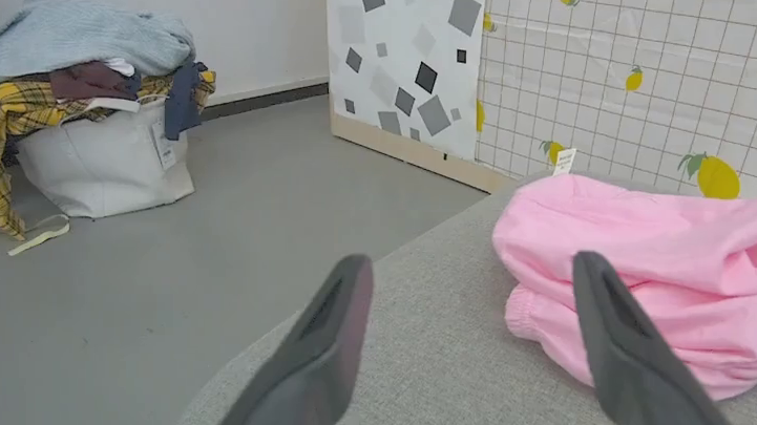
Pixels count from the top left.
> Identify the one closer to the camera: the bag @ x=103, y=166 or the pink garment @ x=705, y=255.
The pink garment.
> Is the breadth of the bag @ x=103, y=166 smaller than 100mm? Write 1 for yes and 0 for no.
0
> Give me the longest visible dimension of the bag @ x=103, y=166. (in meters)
About 0.353m.
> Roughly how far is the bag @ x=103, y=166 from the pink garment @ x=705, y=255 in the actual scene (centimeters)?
About 126.0cm.
